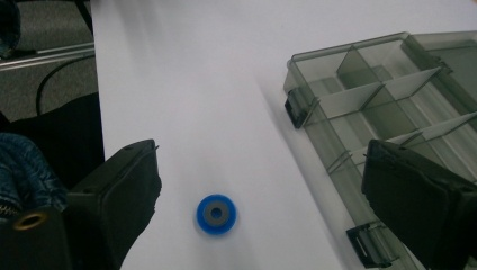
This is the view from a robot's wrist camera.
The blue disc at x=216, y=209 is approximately 0.028 m in width.
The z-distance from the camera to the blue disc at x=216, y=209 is 0.182 m.
